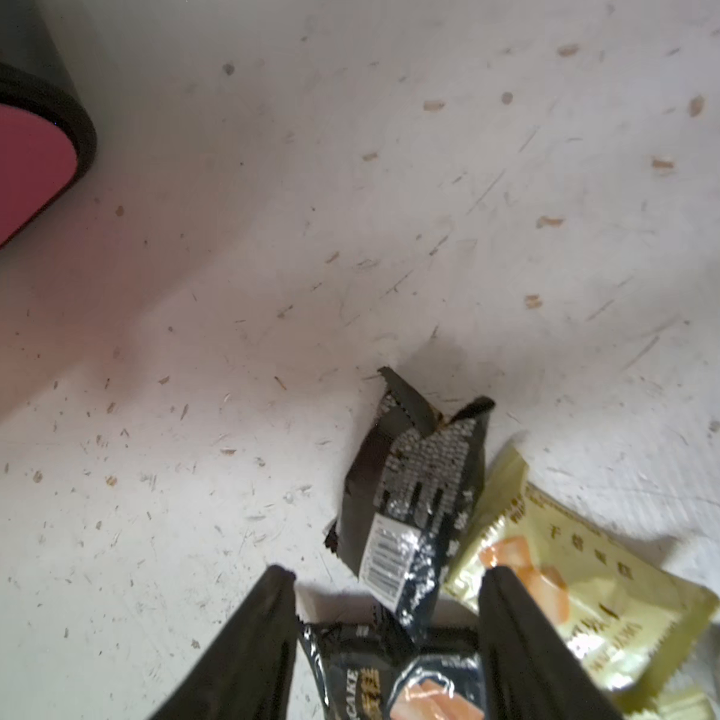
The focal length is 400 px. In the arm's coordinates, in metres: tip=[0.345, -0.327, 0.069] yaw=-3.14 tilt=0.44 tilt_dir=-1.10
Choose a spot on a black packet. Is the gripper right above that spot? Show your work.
Black packet: at (393, 679)
Where the gripper would land: (407, 532)
Error right in the picture ≈ -0.008 m
Error up in the picture ≈ -0.062 m
Picture right, in the arm's axes = (cos(yaw), sin(yaw)) = (cos(-3.14), sin(-3.14)) = (-1.000, -0.002)
Picture up, in the arm's axes = (-sin(yaw), cos(yaw)) = (0.002, -1.000)
Move = error right * picture right + error up * picture up = -0.008 * (-1.000, -0.002) + (-0.062) * (0.002, -1.000) = (0.008, 0.062) m
Goal = tip + move = (0.345, -0.327) + (0.008, 0.062) = (0.353, -0.265) m
Length of the move = sqrt(0.008^2 + 0.062^2) = 0.063 m
Lined up (within 0.02 m)? 0.063 >= 0.02, so no
